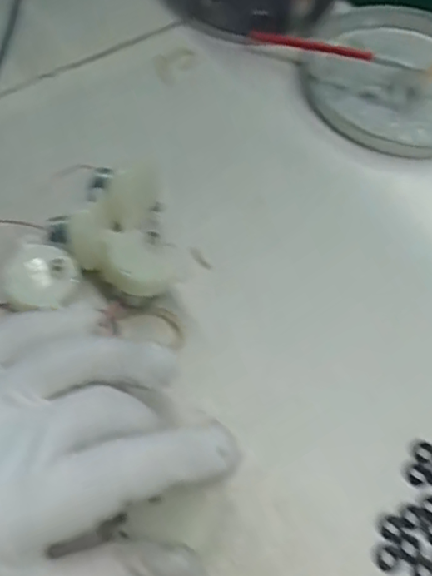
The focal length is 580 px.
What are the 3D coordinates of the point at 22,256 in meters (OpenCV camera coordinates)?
(-0.087, -0.014, 0.259)

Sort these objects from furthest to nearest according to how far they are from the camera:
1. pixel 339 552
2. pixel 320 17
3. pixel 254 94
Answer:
pixel 320 17 → pixel 254 94 → pixel 339 552

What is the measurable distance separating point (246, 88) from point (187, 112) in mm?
44

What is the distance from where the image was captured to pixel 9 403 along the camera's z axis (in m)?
0.196

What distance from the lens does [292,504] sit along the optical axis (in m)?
0.231

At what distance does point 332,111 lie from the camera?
1.189ft

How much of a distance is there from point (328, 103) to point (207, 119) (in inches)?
3.06

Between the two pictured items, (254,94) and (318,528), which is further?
(254,94)

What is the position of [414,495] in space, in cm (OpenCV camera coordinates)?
(8.4, 8.8, 24.0)

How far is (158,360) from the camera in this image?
0.744ft

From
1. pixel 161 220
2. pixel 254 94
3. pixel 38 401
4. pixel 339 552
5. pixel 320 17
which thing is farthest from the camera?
pixel 320 17

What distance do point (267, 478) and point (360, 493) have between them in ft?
0.132

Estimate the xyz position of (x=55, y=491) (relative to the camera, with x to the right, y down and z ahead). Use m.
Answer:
(-0.051, 0.064, 0.179)

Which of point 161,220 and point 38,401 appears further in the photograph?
point 161,220

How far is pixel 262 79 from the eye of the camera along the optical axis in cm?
37.1

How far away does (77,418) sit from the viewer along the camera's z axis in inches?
7.65

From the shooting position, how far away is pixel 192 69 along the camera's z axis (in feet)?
1.241

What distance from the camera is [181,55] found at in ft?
1.258

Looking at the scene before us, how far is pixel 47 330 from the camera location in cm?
21.6

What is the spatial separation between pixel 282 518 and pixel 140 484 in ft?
0.230

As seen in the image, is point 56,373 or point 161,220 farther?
point 161,220
